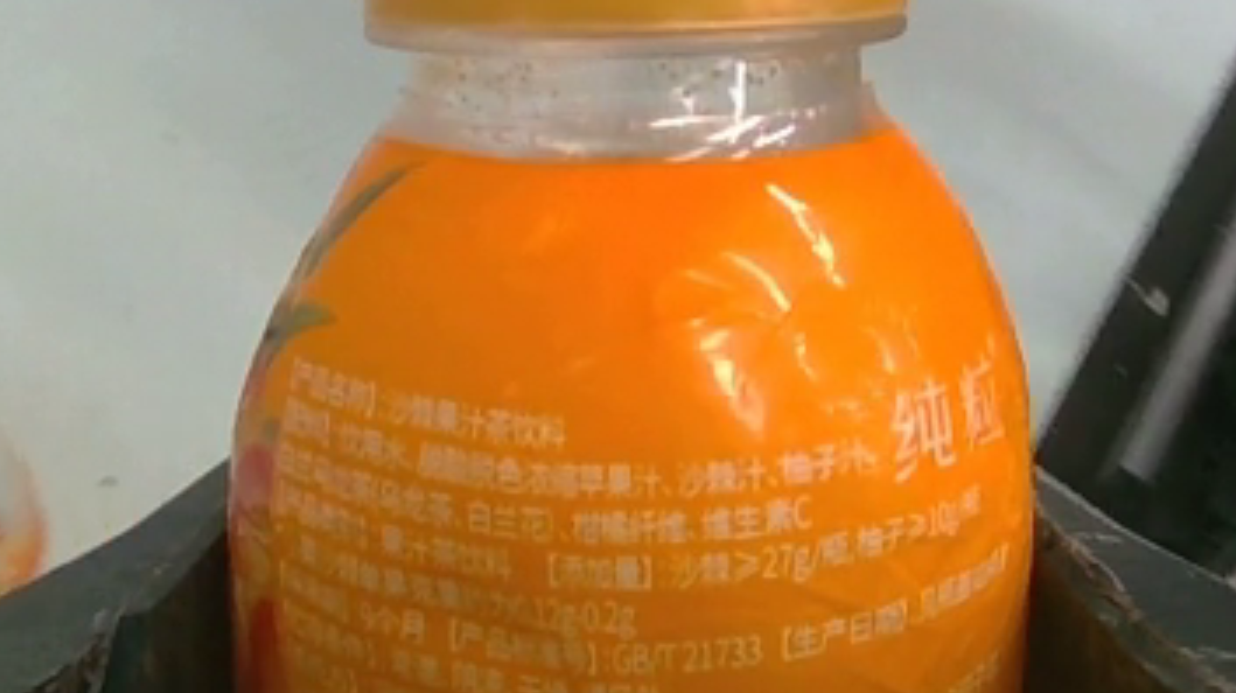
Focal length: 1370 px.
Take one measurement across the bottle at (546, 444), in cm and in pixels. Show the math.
Real span: about 5.9 cm
Endpoints: (236, 444), (1027, 444)
Span in pixels = 1027 - 236 = 791 px
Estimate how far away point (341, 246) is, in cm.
9.7
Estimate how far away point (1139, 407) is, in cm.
52.6
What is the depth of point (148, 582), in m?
0.099
